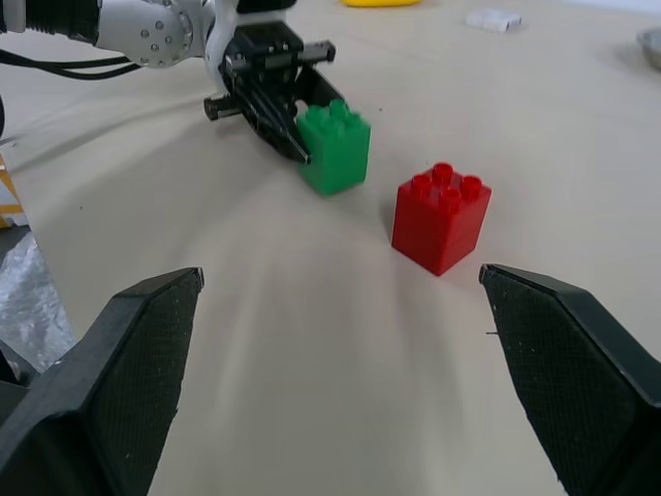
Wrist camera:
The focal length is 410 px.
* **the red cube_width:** 4.2 cm
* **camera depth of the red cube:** 18.0 cm
